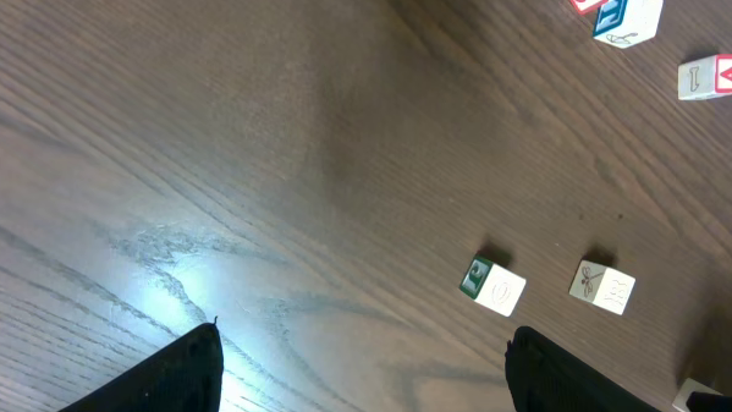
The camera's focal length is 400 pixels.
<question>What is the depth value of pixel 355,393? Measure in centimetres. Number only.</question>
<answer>29.5</answer>
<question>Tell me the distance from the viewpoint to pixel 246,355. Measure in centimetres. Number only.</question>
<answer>27.6</answer>
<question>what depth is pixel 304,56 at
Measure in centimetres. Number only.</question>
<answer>26.9</answer>
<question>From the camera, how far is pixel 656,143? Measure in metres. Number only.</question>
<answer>0.335</answer>
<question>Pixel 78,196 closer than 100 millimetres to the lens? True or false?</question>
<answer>False.</answer>
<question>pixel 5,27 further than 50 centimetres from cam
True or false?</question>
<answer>False.</answer>
